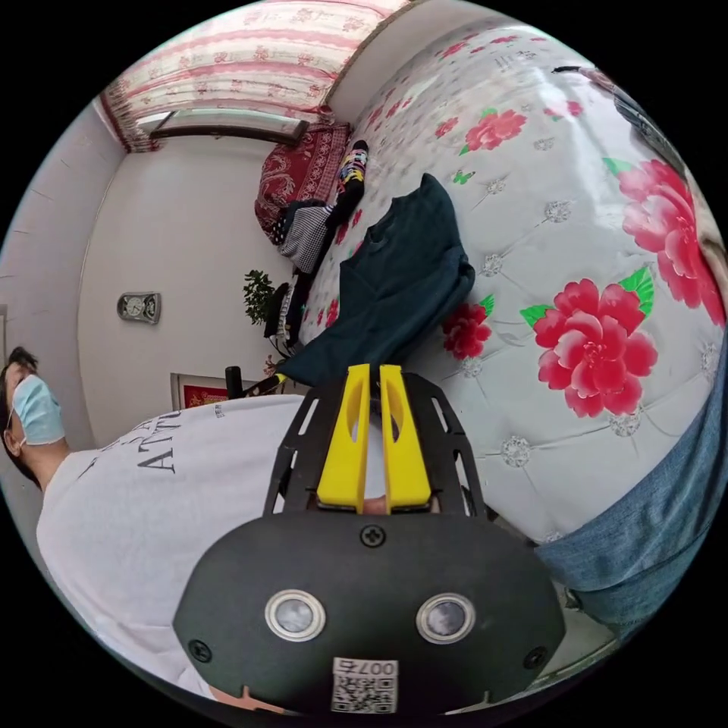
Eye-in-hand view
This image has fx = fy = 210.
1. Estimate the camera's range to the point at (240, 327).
169.6 cm
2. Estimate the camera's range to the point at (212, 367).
166.2 cm
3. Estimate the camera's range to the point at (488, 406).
20.8 cm
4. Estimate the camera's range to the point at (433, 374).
29.1 cm
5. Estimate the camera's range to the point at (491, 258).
21.6 cm
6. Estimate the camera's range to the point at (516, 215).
17.8 cm
